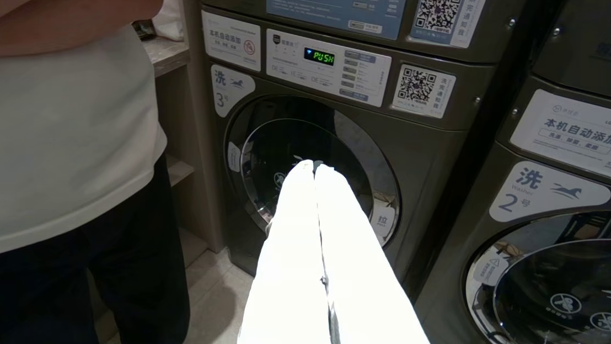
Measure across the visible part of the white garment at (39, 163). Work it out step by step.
Real span ≈ 20.9 cm
Endpoints: (21, 56), (52, 236)
Span in pixels = √((52 − 21)² + (236 − 56)²) = 183 px
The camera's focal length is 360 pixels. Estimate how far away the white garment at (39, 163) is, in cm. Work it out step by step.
Distance = focal length × real span ÷ span in pixels = 360 × 20.9 ÷ 183 = 41.1 cm
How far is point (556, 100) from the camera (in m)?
0.586
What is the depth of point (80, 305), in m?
0.573
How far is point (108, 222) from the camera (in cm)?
53.7
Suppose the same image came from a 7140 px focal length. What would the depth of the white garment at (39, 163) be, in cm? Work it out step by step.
Distance = focal length × real span ÷ span in pixels = 7140 × 20.9 ÷ 183 = 815.4 cm
